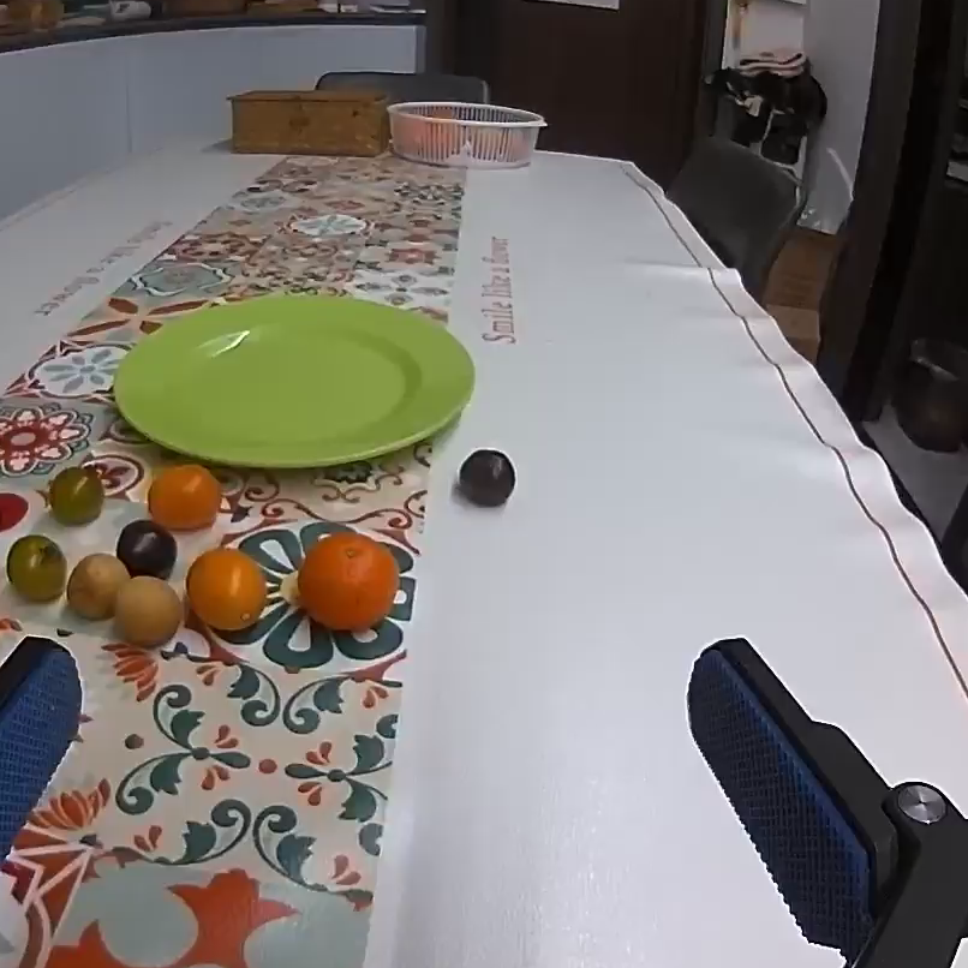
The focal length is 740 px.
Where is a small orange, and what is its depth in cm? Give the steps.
Location: (351, 579)
Edge pixels: (303, 560), (392, 605)
Apparent size = √((392 - 303)² + (605 - 560)²) = 100 px
Real size ≈ 3.9 cm
Depth = focal length × real size / apparent size = 740 × 3.9 / 100 = 28.9 cm
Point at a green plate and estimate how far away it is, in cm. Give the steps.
Location: (278, 378)
Edge pixels: (115, 386), (473, 375)
Apparent size = √((473 - 115)² + (386 - 375)²) = 358 px
Real size ≈ 21.6 cm
Depth = focal length × real size / apparent size = 740 × 21.6 / 358 = 44.6 cm
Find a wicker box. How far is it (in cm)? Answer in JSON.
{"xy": [270, 118], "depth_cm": 114.9}
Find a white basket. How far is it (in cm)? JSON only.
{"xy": [431, 129], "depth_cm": 107.2}
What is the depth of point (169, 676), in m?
0.269
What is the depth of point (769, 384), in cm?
49.8
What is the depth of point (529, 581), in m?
0.322
